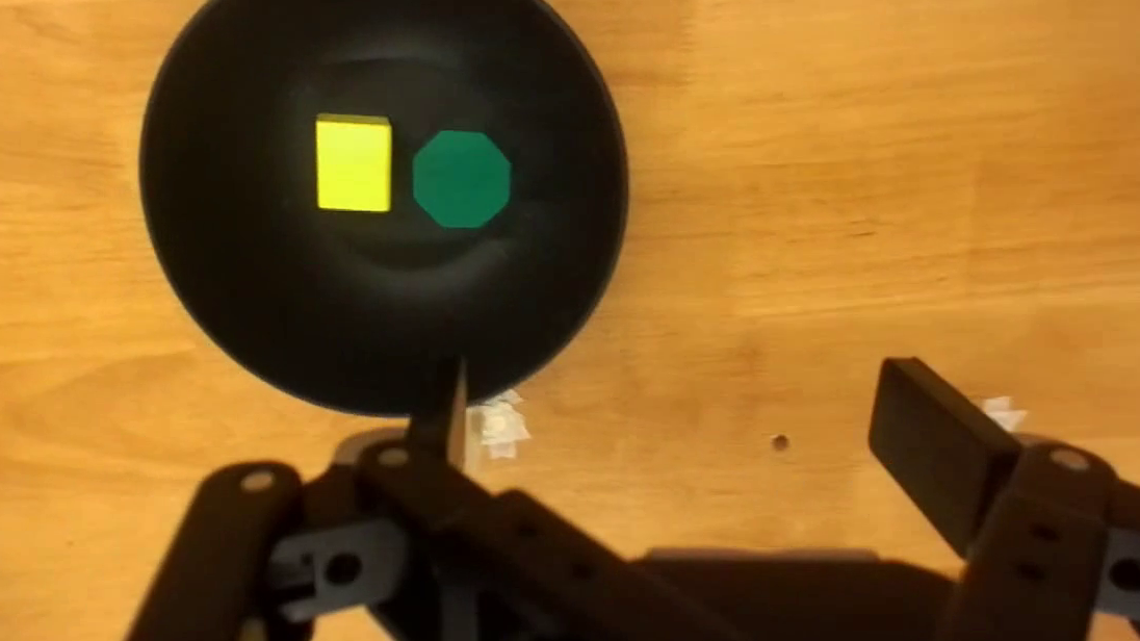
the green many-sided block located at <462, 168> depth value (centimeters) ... 32.4
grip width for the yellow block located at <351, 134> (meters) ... 0.030
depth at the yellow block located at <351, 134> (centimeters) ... 31.1
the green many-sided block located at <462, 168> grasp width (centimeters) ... 4.1
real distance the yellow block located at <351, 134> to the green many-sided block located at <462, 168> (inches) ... 1.9
